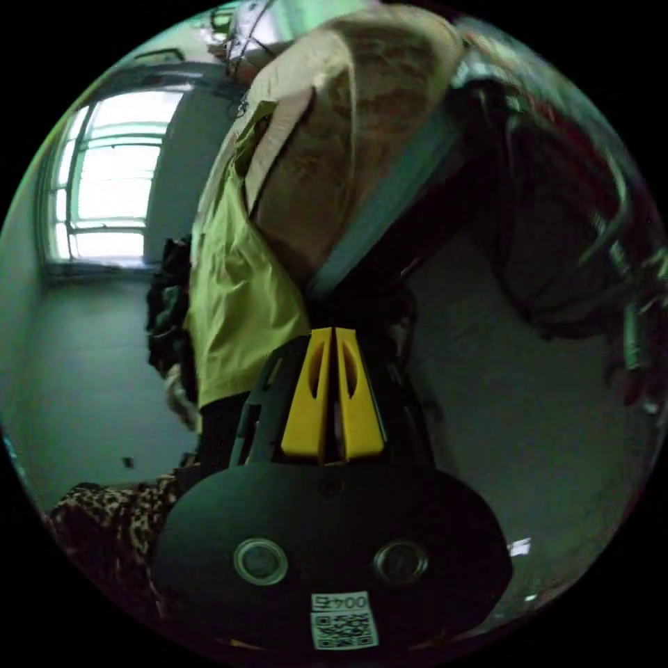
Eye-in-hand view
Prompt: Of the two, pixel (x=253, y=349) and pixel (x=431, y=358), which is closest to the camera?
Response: Pixel (x=253, y=349).

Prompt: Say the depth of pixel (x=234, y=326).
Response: 26.2 cm.

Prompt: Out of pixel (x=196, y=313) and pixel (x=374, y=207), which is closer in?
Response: Pixel (x=374, y=207).

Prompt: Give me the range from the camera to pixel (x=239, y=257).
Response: 27.4 cm.

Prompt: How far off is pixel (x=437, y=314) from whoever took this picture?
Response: 57.1 cm.

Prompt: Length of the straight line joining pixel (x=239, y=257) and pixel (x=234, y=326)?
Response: 11.5 cm.

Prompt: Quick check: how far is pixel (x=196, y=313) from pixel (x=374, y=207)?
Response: 75.3 cm.

